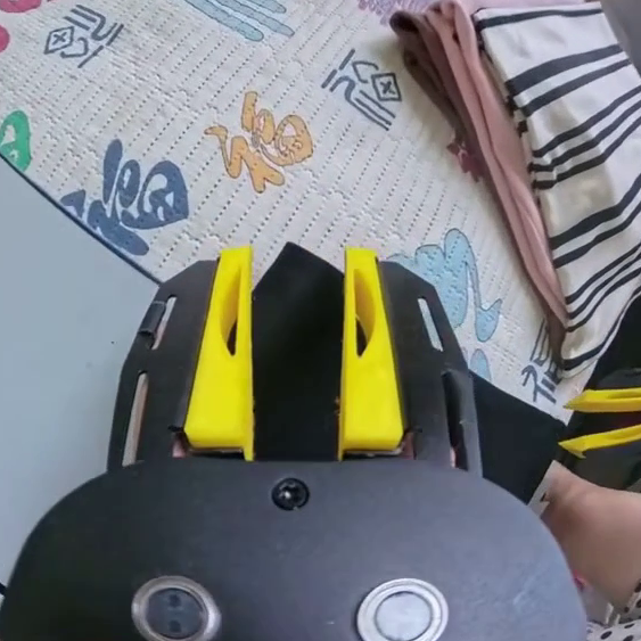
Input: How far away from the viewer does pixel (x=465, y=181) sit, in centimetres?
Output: The depth is 31.9 centimetres.
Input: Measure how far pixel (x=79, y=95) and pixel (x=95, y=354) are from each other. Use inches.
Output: About 9.7 inches.
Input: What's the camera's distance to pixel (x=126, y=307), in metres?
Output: It's 0.242 metres away.
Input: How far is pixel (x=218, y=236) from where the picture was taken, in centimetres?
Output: I'd estimate 25.5 centimetres.
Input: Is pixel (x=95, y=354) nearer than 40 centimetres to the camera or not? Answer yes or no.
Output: Yes.
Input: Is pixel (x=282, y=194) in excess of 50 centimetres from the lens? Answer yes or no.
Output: No.
